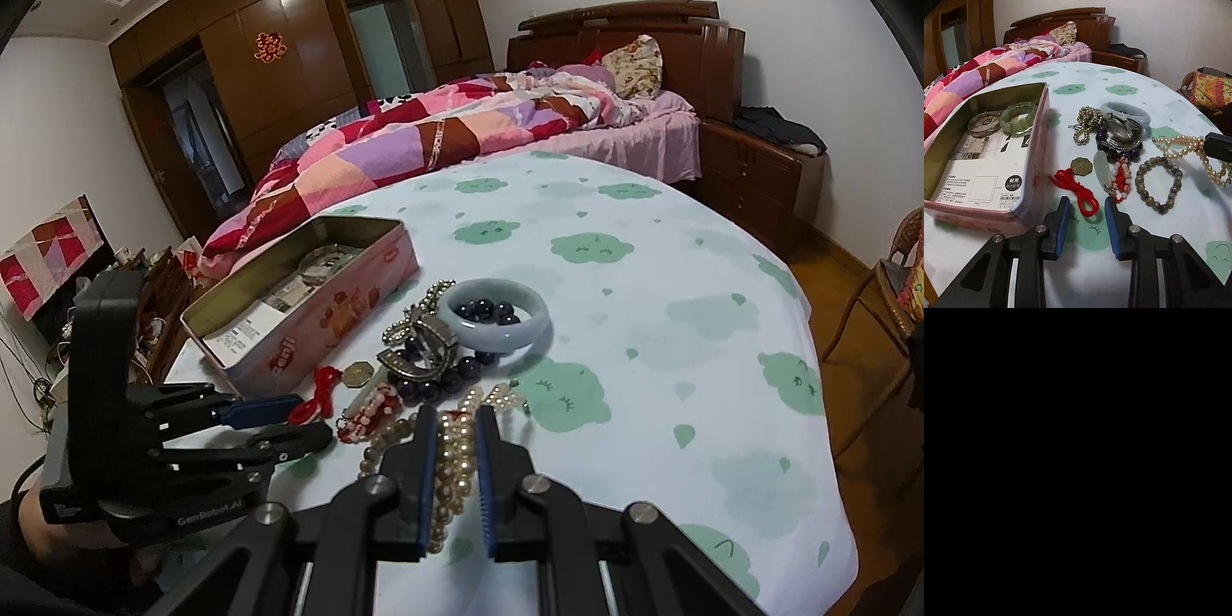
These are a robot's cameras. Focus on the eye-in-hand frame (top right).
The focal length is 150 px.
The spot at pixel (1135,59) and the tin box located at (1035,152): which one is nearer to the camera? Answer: the tin box located at (1035,152)
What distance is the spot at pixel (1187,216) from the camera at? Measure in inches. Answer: 4.0 inches
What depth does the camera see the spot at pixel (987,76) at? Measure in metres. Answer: 0.686 metres
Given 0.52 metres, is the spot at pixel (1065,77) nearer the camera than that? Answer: yes
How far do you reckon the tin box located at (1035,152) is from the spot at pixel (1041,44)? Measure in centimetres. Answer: 148.5 centimetres
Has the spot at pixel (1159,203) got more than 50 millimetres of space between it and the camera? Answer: yes
